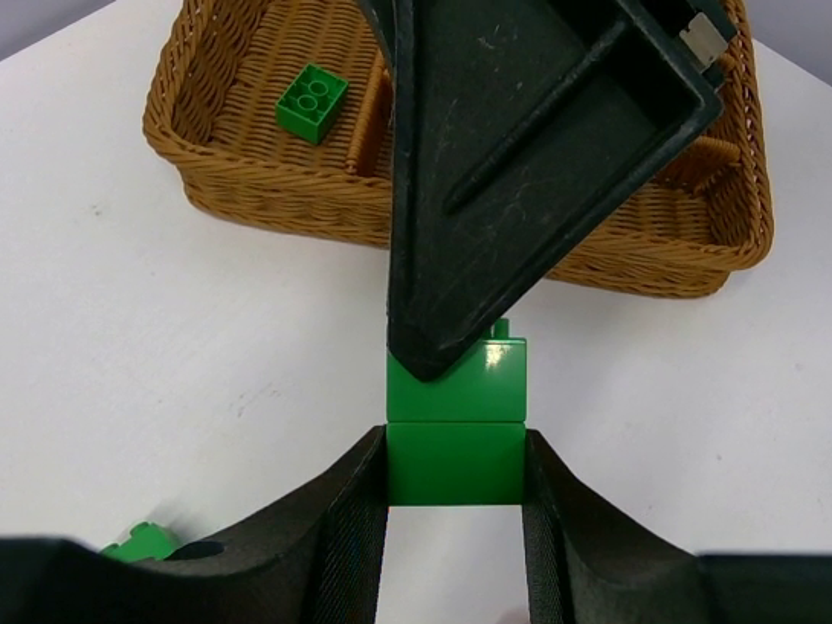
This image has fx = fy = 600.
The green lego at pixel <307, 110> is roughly 3.8 cm across.
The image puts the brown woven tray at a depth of 44.7 cm.
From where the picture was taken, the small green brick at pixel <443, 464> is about 13.4 cm away.
